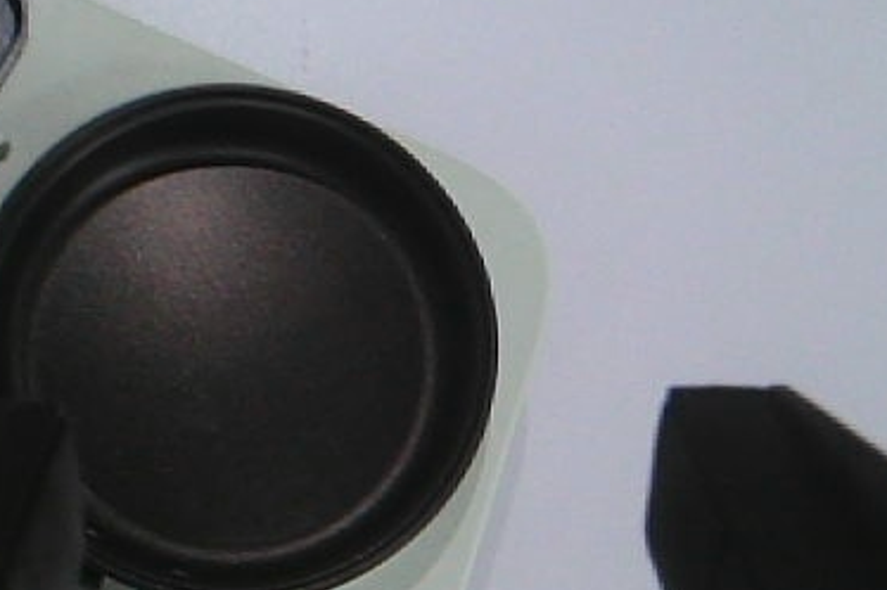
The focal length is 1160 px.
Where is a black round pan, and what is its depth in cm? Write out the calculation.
Position in the image: (231, 335)
Endpoints: (81, 125), (395, 550)
Span in pixels = √((395 − 81)² + (550 − 125)²) = 528 px
Actual span ≈ 16.2 cm
Distance from the camera = focal length × actual span ÷ span in pixels = 1160 × 16.2 ÷ 528 = 35.6 cm
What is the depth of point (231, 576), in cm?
33.6
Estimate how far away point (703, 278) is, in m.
0.483
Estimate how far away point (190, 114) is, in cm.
38.6
